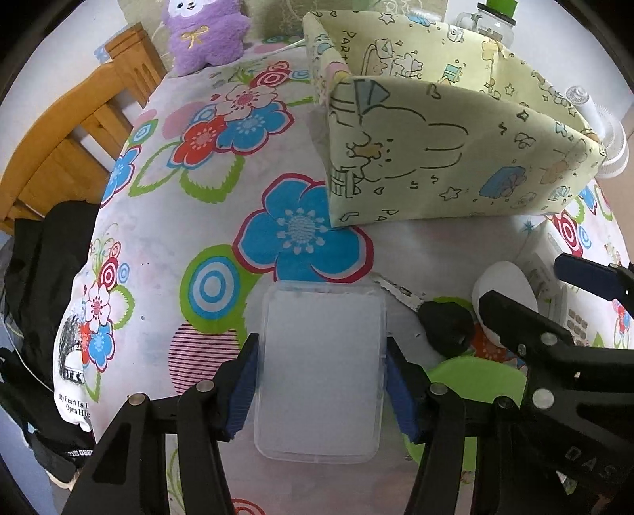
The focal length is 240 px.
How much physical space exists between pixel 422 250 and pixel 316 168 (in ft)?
0.31

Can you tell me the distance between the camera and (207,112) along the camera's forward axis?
200mm

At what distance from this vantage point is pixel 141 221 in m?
0.16

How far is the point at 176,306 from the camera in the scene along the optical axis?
14.0 cm

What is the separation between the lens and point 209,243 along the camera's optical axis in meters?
0.15

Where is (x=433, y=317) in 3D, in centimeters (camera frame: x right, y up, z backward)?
(6.6, -2.4, -12.8)

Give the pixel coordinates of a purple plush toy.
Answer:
(206, 35)

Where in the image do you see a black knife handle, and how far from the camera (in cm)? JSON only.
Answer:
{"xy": [447, 329], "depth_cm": 12.5}

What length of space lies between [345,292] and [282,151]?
129 mm

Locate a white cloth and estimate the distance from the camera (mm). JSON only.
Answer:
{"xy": [206, 190], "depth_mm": 165}

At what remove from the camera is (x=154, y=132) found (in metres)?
0.20

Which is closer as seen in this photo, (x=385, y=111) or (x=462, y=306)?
(x=385, y=111)

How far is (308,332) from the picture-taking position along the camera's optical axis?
103mm

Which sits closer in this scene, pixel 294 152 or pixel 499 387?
pixel 499 387

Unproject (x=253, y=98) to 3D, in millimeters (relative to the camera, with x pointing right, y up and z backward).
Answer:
(-70, 188, -200)

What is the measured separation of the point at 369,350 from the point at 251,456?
0.324 feet

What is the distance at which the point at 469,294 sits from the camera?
0.437 ft

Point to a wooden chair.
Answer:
[67,128]

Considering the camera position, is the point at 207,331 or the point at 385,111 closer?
the point at 385,111

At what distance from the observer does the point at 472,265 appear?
13.8 cm

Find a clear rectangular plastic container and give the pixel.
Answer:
(321, 372)

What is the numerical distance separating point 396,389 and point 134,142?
354 millimetres
